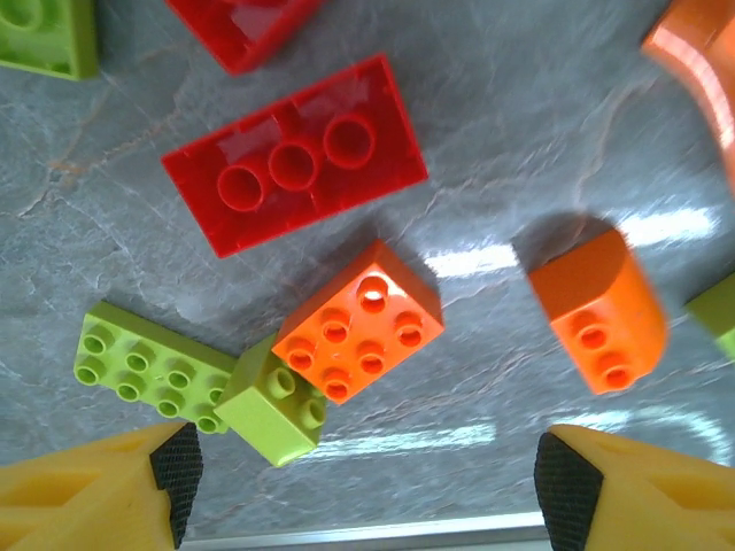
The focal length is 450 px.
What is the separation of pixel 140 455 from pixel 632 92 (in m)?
0.144

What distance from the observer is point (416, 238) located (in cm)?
14.6

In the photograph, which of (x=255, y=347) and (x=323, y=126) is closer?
(x=323, y=126)

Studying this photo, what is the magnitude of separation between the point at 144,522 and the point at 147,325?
0.109 metres

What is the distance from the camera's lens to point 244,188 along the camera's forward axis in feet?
0.409

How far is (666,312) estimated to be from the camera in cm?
15.1

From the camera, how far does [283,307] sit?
0.163 meters

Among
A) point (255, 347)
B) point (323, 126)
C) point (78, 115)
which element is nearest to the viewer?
point (323, 126)

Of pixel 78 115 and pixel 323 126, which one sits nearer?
pixel 323 126

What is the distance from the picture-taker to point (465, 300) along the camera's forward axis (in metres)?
0.155

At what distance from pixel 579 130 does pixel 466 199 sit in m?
0.036

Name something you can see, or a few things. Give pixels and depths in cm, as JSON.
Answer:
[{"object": "red brick", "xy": [293, 155], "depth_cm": 12.0}, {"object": "small green brick", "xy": [272, 402], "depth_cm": 14.3}, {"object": "orange brick", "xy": [360, 324], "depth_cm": 14.1}]

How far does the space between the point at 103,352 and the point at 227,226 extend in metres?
0.078

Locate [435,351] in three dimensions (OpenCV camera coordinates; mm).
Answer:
(27, 28, 166)

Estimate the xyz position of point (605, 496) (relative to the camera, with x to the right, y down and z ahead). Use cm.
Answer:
(3.8, 3.4, 6.9)

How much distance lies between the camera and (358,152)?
0.117 metres

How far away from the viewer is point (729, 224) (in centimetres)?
13.5

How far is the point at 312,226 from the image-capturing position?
5.80 inches
